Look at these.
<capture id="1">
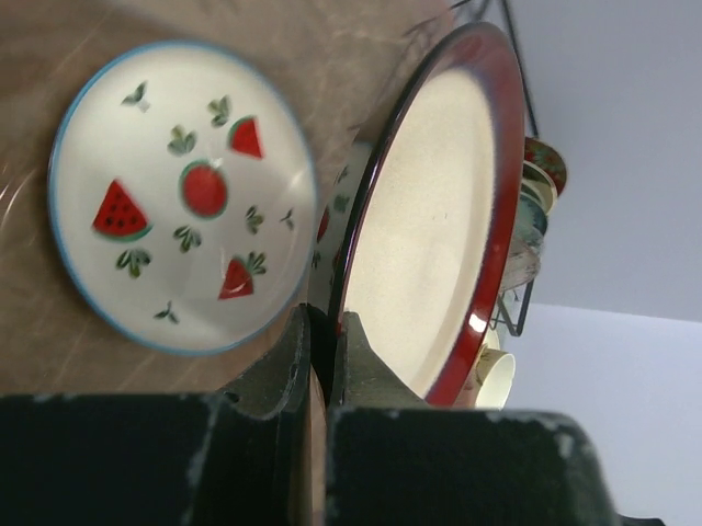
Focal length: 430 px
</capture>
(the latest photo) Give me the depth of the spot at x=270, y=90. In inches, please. 13.2
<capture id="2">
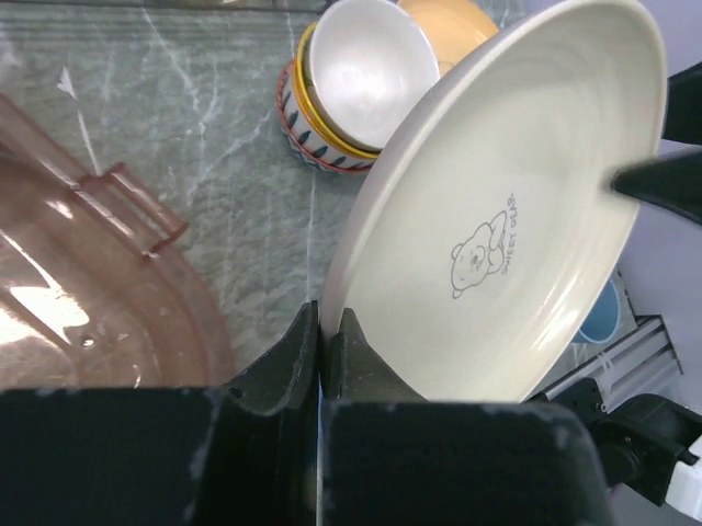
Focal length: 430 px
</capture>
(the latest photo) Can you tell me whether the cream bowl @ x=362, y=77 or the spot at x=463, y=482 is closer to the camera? spot at x=463, y=482
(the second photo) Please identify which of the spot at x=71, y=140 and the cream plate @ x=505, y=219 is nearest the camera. cream plate @ x=505, y=219
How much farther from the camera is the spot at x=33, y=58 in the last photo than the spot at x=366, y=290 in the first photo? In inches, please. 6.3
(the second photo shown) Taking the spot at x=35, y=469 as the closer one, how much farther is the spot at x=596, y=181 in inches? 7.1
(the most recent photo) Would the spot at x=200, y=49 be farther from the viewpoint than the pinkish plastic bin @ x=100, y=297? Yes
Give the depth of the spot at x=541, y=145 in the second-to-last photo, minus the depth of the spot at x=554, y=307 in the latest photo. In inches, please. 13.4
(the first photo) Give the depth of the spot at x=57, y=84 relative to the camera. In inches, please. 9.1
